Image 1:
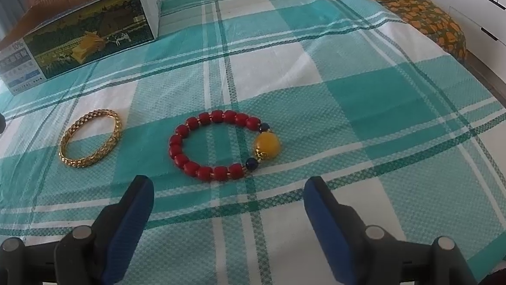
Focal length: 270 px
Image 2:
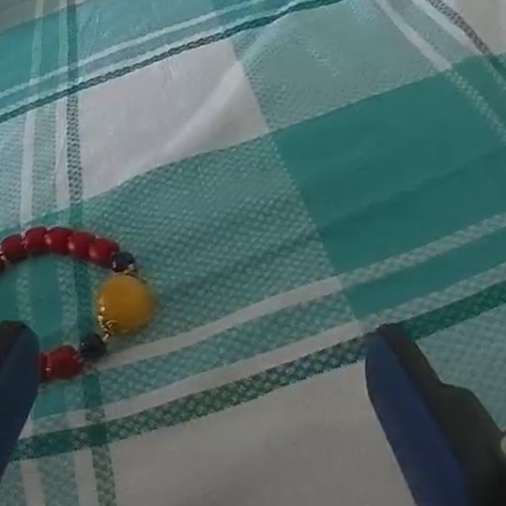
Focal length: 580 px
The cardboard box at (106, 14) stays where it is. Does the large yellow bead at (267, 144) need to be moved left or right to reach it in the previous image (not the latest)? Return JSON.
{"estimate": "left"}
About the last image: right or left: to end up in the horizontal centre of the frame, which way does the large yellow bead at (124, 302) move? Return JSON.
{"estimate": "right"}
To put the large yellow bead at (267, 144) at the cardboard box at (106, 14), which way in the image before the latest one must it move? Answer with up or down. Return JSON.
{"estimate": "up"}
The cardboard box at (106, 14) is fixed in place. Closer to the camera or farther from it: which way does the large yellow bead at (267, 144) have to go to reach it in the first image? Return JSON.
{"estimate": "farther"}
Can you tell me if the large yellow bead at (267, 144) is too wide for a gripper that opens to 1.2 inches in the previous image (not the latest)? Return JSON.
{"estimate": false}
